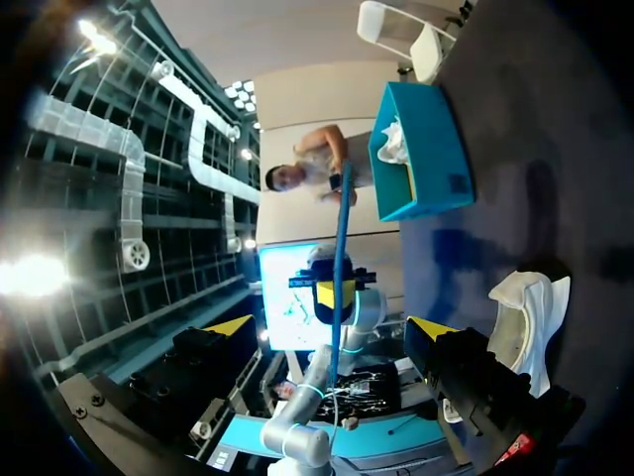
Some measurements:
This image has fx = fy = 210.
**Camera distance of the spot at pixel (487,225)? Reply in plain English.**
The camera is separated from the spot at pixel (487,225) by 31.9 centimeters.

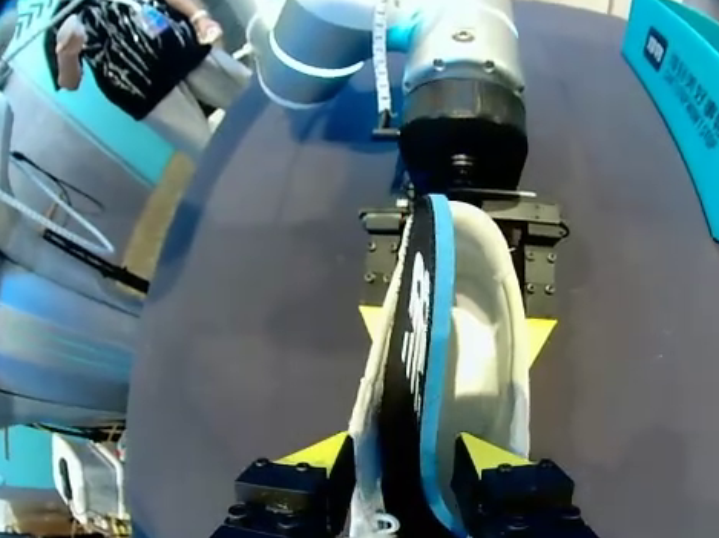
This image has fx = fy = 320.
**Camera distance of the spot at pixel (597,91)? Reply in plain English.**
The camera is separated from the spot at pixel (597,91) by 27.7 centimeters.

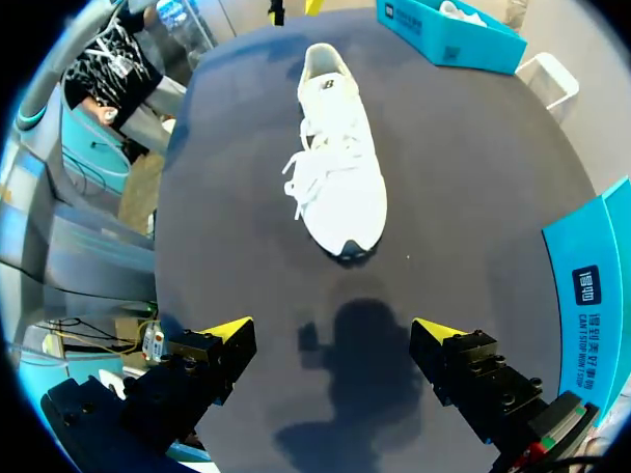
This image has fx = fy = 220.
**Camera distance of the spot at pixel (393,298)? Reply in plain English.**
The camera is separated from the spot at pixel (393,298) by 23.3 centimeters.

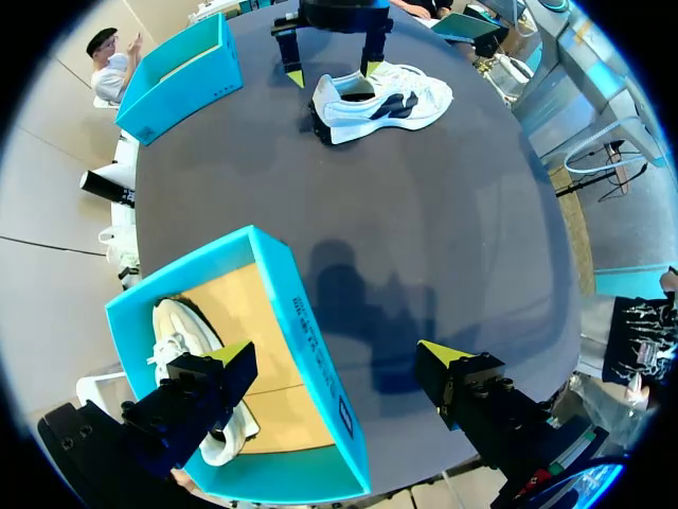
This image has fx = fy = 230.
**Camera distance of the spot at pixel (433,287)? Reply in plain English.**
The camera is separated from the spot at pixel (433,287) by 33.3 centimeters.

